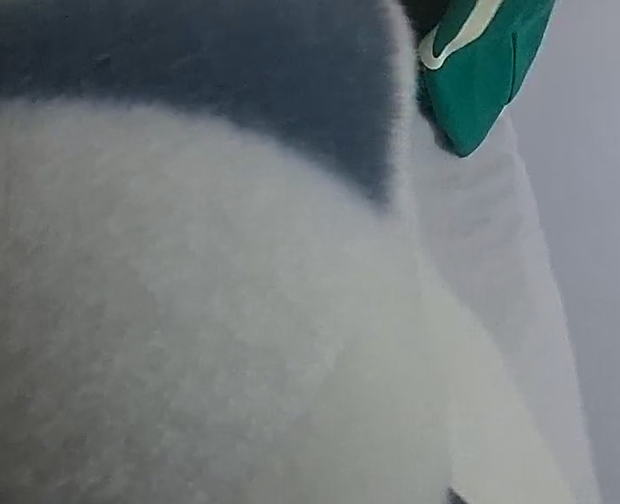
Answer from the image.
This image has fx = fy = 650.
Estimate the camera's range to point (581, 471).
637 mm.
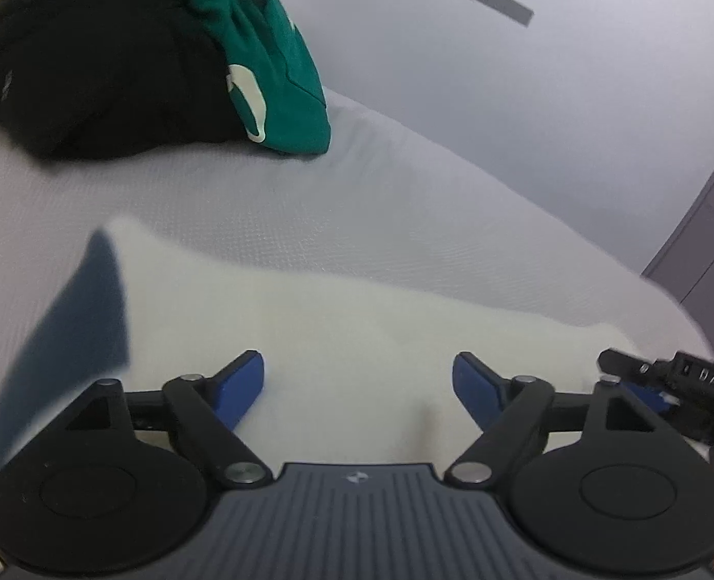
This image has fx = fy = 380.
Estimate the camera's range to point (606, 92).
1198 mm.
